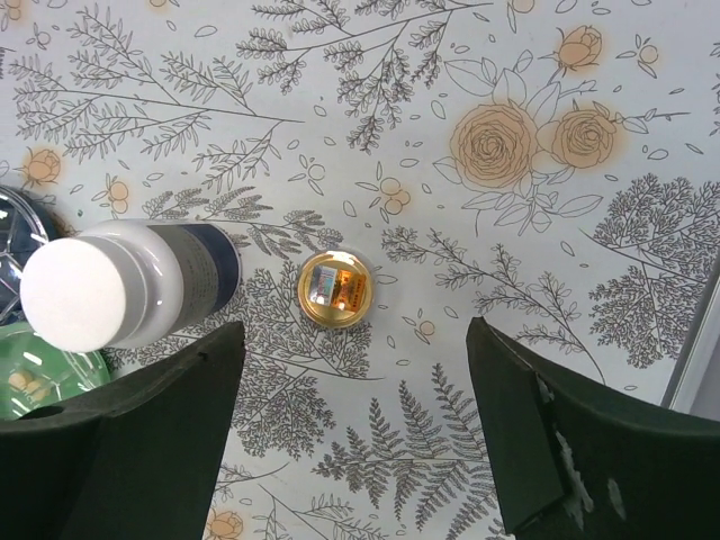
Would the white-capped bottle at 124,284 go between two walls 0.073 m apart? Return JSON. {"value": true}
What's your best estimate of how long the white-capped bottle at 124,284 is? Use m. Return JSON. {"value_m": 0.092}
Find the distance between the white-capped bottle at 124,284 and the camera. Use m. Return JSON. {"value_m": 0.143}
